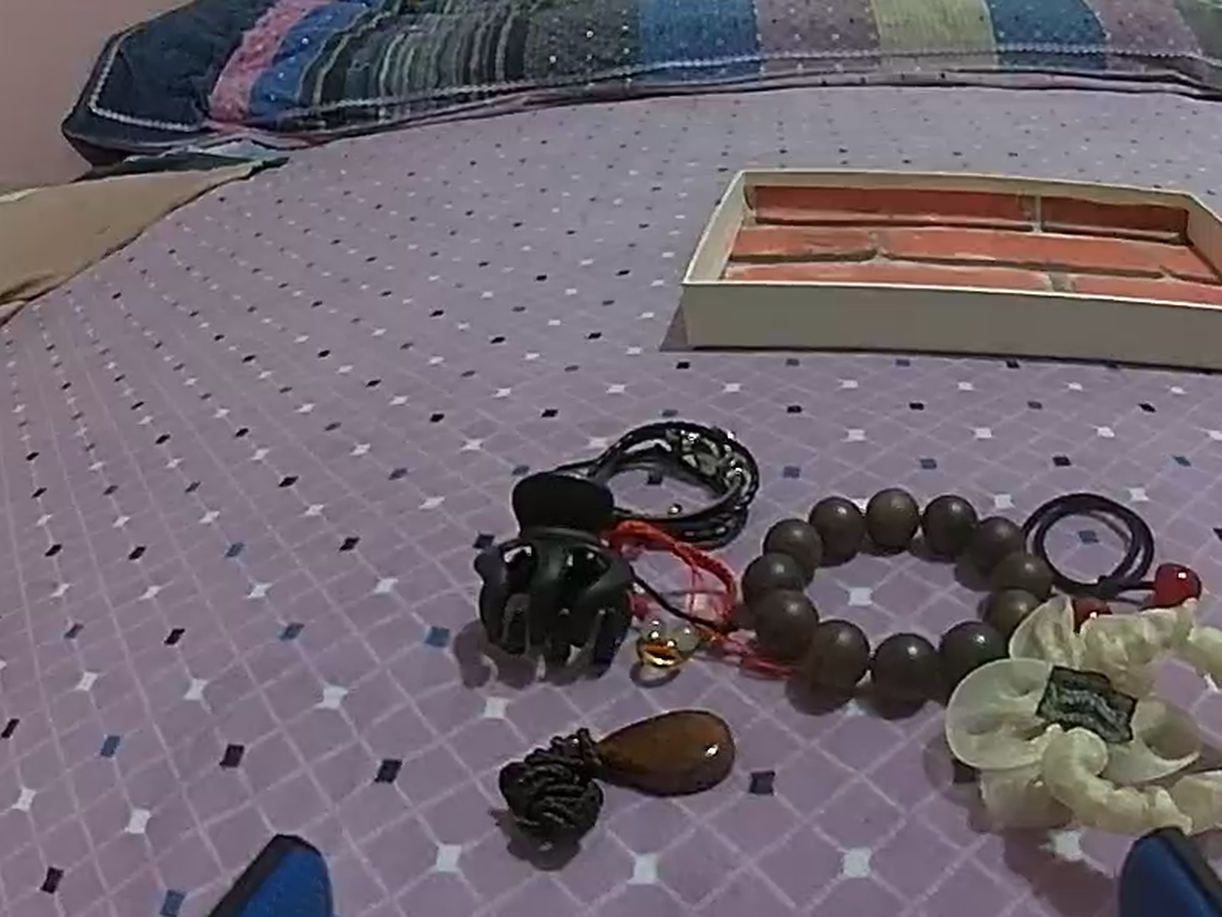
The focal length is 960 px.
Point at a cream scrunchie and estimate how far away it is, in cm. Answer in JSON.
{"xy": [1047, 772], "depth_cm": 21.1}
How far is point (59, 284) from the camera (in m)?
0.769
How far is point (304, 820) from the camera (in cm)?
23.9
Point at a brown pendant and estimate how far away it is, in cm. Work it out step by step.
Location: (679, 752)
Edges: (599, 769), (733, 743)
Apparent size = √((733 − 599)² + (769 − 743)²) = 136 px
True size ≈ 3.7 cm
Distance = focal length × true size / apparent size = 960 × 3.7 / 136 = 26.1 cm
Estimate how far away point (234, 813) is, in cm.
24.0
